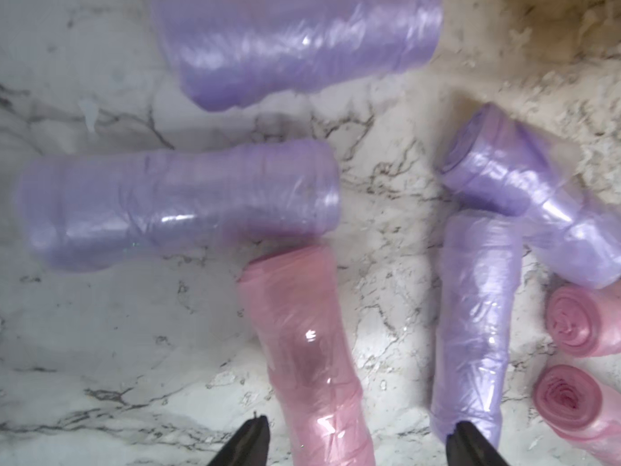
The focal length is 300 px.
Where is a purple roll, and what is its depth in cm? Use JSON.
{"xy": [248, 43], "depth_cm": 10.0}
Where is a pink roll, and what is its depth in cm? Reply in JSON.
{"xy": [287, 285], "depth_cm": 11.6}
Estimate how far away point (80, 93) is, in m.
0.116
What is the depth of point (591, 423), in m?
0.154
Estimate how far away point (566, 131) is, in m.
0.173
